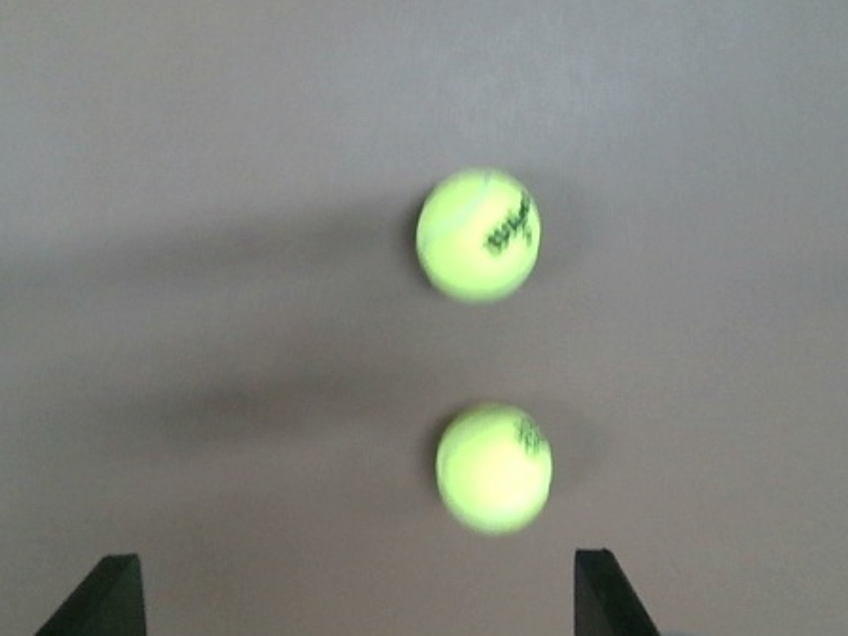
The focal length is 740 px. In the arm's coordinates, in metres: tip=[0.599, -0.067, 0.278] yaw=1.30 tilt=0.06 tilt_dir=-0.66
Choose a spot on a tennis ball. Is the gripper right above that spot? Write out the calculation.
Tennis ball: pixel (481, 228)
Going straight down, the gripper lands at: (397, 312)
Gap right in the picture ~ 0.046 m
Gap up in the picture ~ 0.056 m
Picture right, in the arm's axes = (cos(yaw), sin(yaw)) = (cos(1.30), sin(1.30)) = (0.267, 0.964)
Picture up, in the arm's axes = (-sin(yaw), cos(yaw)) = (-0.964, 0.267)
Move = gap right * picture right + gap up * picture up = 0.046 * (0.267, 0.964) + 0.056 * (-0.964, 0.267) = (-0.042, 0.059) m
Goal = tip + move = (0.599, -0.067) + (-0.042, 0.059) = (0.557, -0.008) m
Length of the move = sqrt((-0.042)**2 + 0.059**2) = 0.072 m
Lined up (within 0.02 m)? 0.072 >= 0.02, so no
